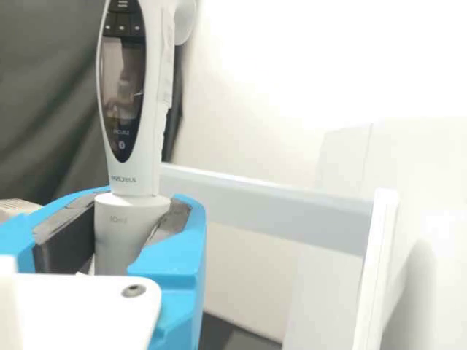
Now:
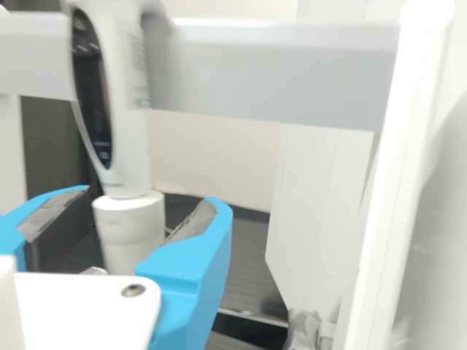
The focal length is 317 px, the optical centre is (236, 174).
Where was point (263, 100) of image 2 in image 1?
[299, 228]
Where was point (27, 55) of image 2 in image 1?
[164, 187]
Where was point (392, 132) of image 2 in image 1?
[370, 253]
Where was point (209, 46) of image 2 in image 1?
[271, 196]
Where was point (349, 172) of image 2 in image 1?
[352, 285]
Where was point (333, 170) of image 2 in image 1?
[341, 284]
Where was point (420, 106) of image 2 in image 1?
[383, 241]
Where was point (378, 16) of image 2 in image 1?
[366, 186]
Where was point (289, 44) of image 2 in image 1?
[314, 201]
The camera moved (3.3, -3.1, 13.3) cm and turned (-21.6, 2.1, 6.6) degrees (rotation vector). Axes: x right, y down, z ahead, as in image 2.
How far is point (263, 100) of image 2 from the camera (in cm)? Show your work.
Same point in image 1: (299, 228)
Lens distortion: small
With the camera's turn undone = (299, 228) rotated by (21.6, -2.1, -6.6) degrees = (286, 100)
Disparity in x = 286 − 263 = 23 px
Pixels from centre = 286 − 236 = 50 px
Depth = (focal length × move right − pixels from centre × move ahead) ÷ disparity = (317 × 3.3 − 50 × 13.3) ÷ 23 = (1046.1 − 665) ÷ 23 = 381.1 ÷ 23 = 16.6 cm
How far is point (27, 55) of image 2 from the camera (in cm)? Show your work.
Same point in image 1: (164, 187)
Lens distortion: small
With the camera's turn undone = (164, 187) rotated by (21.6, -2.1, -6.6) degrees = (142, 73)
Disparity in x = 142 − 27 = 115 px
Pixels from centre = 142 − 236 = -94 px
Depth = (focal length × move right − pixels from centre × move ahead) ÷ disparity = (317 × 3.3 − (-94) × 13.3) ÷ 115 = (1046.1 − (-1250.2)) ÷ 115 = 2296.3 ÷ 115 = 20.0 cm
